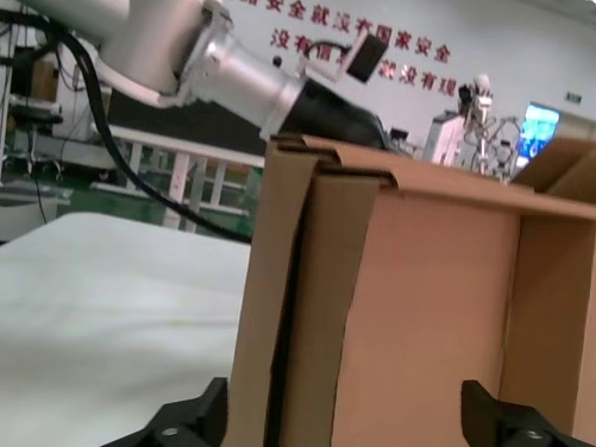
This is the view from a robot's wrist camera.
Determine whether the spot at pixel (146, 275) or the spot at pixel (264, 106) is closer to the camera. spot at pixel (264, 106)
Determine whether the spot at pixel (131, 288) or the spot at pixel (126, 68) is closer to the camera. spot at pixel (126, 68)
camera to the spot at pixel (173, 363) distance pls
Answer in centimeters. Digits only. 40.8
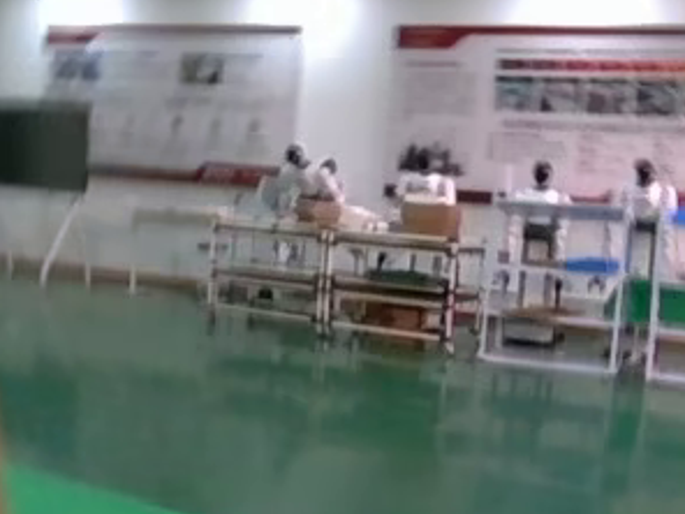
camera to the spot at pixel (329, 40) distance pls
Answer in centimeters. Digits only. 657.0
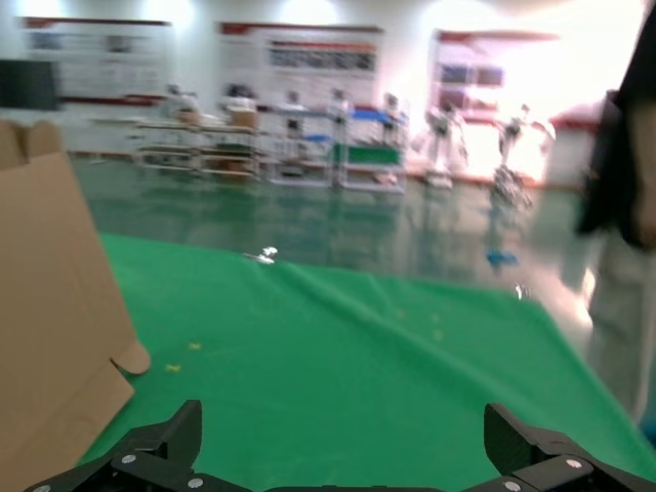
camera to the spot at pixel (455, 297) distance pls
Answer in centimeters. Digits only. 75.8
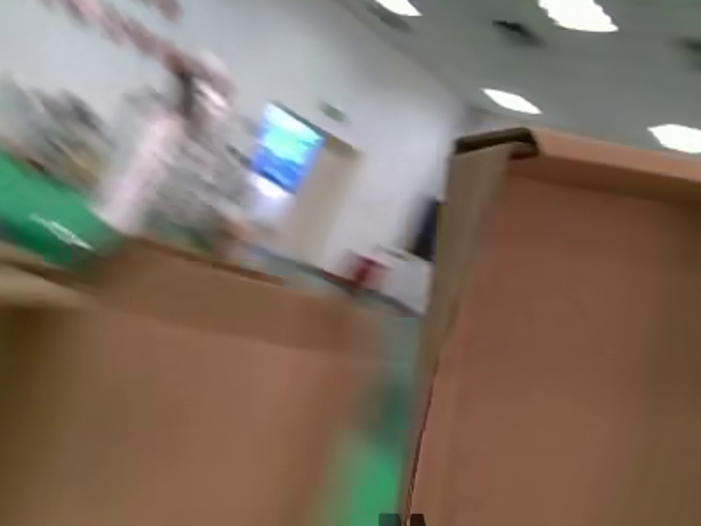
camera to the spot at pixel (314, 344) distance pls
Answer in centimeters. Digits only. 49.7
